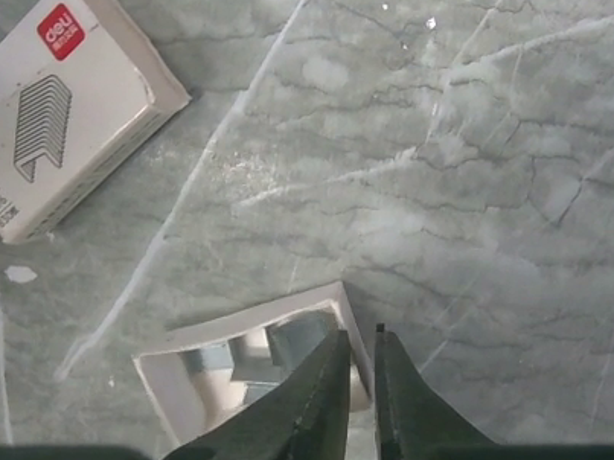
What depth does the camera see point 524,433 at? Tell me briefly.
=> Estimated at 15.5 centimeters.
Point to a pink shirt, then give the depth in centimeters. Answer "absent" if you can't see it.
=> absent
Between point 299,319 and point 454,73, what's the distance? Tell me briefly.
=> My estimate is 6.9 centimeters.
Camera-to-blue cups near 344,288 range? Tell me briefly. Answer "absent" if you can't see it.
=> absent
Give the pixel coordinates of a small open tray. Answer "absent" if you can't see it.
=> 243,366
